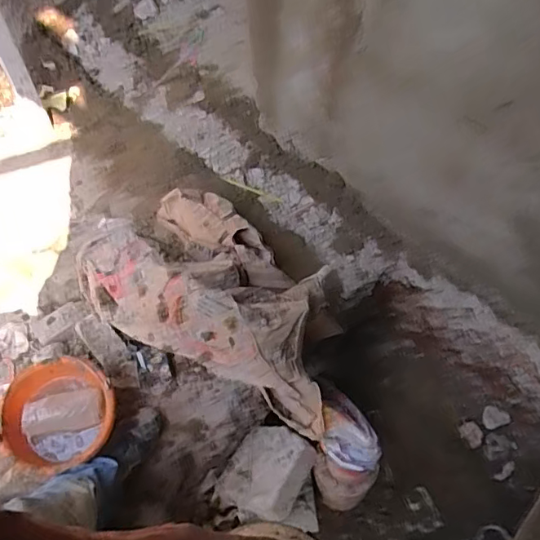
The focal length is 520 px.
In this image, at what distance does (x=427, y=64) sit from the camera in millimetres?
1033

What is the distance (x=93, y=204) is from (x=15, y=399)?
2.126 feet

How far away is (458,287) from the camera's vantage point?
1.409 m

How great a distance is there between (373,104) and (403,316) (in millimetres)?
684

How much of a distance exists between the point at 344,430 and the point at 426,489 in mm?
602

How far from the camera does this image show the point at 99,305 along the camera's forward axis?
48.26 inches

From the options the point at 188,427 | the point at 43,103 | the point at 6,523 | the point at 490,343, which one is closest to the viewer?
the point at 6,523

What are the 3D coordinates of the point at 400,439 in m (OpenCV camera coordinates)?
(0.409, 0.529, 1.630)

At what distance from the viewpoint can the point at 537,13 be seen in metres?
0.835

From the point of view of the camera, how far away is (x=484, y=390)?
5.086 ft

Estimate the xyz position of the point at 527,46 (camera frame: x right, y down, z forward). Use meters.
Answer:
(0.429, -0.372, 0.870)

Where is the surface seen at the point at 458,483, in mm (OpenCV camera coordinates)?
(544, 614, 1501)

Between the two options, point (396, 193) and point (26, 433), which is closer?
point (26, 433)

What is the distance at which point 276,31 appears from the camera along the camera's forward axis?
131.8cm

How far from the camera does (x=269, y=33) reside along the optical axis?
1.346 meters

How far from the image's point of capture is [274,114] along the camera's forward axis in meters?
1.491

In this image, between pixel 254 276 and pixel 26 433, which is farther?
pixel 254 276

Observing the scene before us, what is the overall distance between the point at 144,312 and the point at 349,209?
26.09 inches

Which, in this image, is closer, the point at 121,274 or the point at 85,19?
the point at 121,274

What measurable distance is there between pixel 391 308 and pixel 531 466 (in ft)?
1.925

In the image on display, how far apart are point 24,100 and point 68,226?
0.445 metres

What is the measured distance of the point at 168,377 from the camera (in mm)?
1313

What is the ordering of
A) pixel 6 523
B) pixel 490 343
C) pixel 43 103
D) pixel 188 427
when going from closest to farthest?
pixel 6 523 < pixel 188 427 < pixel 490 343 < pixel 43 103
